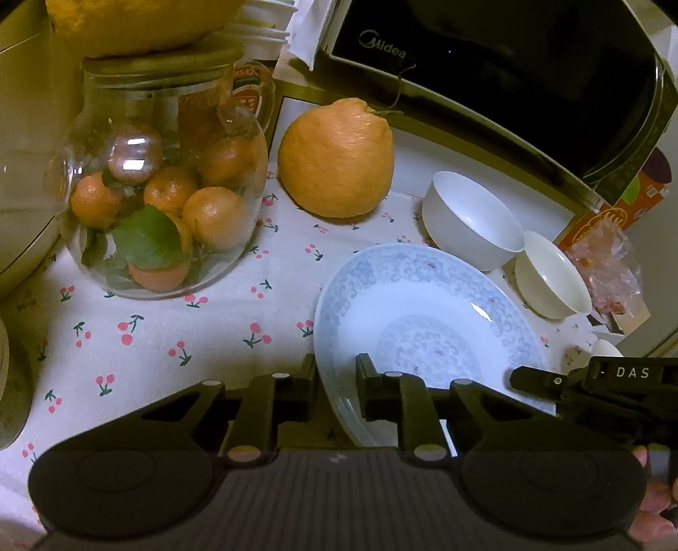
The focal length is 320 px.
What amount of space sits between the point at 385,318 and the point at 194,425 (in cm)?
15.2

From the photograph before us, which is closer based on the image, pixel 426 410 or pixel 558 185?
pixel 426 410

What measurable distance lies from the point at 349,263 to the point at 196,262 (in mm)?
92

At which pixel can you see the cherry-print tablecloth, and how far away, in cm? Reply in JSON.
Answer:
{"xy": [170, 339], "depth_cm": 14.8}

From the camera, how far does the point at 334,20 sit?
176 mm

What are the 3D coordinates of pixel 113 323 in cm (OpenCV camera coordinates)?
(-12.2, 1.9, 14.0)

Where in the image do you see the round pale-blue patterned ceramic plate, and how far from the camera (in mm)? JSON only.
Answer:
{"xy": [428, 335], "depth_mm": 206}

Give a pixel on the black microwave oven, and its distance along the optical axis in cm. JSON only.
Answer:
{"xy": [509, 72], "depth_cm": 20.0}

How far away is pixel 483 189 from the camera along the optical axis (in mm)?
306

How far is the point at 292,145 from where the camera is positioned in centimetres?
22.3

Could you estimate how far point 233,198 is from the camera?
0.17 meters

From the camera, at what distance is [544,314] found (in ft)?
0.91

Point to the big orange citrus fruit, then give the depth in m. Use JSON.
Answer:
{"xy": [337, 159], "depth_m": 0.210}

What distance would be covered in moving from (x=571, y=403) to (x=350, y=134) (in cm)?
22.9

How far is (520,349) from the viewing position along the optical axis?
0.21 m

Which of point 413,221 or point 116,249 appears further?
point 413,221

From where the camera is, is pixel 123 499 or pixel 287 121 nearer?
pixel 123 499

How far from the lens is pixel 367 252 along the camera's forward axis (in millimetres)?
207

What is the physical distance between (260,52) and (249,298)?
0.18 metres

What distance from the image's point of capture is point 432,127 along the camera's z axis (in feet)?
0.97

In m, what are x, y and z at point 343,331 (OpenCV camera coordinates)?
(0.004, 0.025, 0.184)
